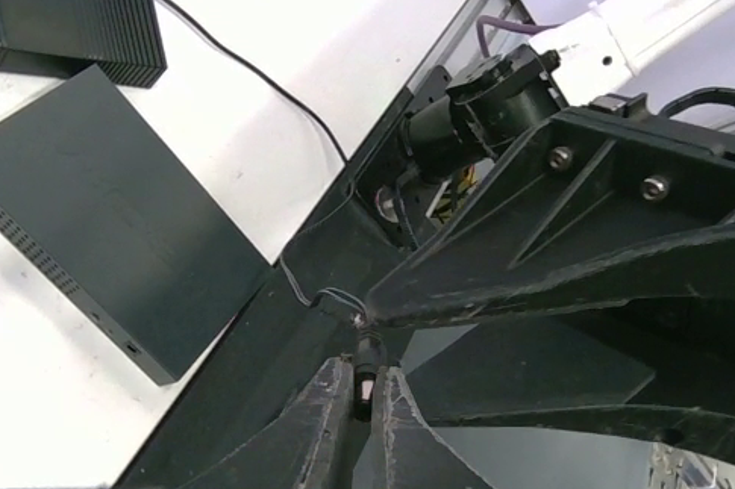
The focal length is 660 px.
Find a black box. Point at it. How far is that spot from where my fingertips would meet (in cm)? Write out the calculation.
Where the fingertips would meet: pixel (364, 376), depth ≈ 14.9 cm
Black box: pixel (71, 176), depth ≈ 34.5 cm
Ahead = object depth - fingertip depth = 34.5 - 14.9 = 19.6 cm
Right of the fingertips ≈ -16.2 cm
Down from the fingertips ≈ -8.3 cm
Total distance = √(ahead² + right² + down²) = √(19.6² + (-16.2)² + (-8.3)²) = 26.7 cm
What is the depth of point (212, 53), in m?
0.453
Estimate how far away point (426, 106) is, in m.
0.547
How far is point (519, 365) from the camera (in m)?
0.186
